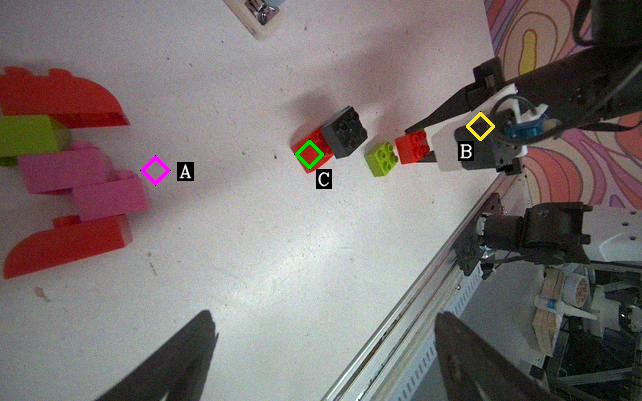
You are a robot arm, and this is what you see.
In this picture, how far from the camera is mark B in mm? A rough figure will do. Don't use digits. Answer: one hundred fifty-five millimetres
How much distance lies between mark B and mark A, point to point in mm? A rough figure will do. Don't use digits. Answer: two hundred thirty-nine millimetres
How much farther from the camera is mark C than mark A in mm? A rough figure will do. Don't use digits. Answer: fifty-seven millimetres
